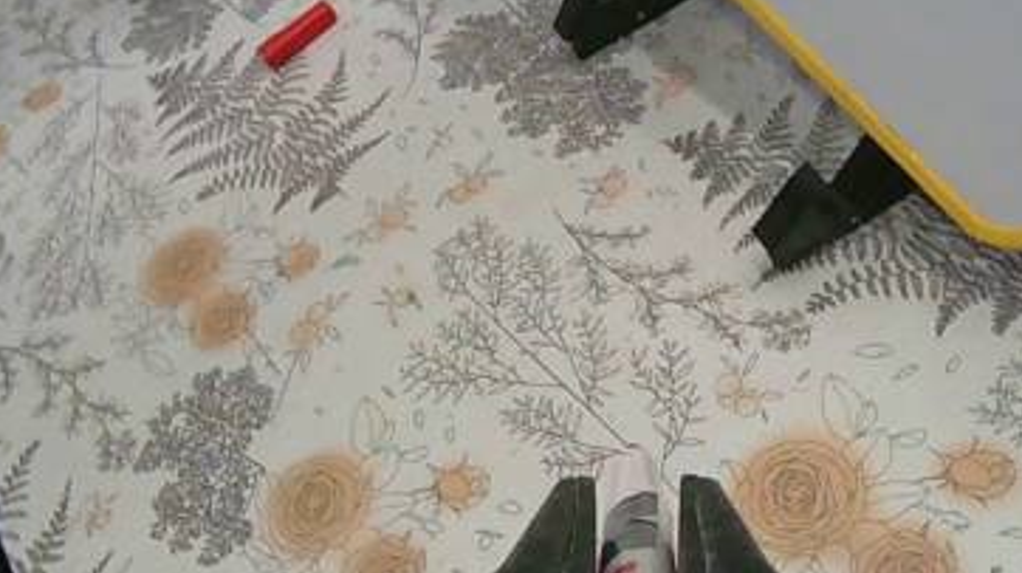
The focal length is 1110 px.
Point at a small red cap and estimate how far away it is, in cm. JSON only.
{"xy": [317, 18], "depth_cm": 53.1}
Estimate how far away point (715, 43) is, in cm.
46.4
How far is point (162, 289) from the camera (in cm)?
47.2
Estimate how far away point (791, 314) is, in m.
0.386
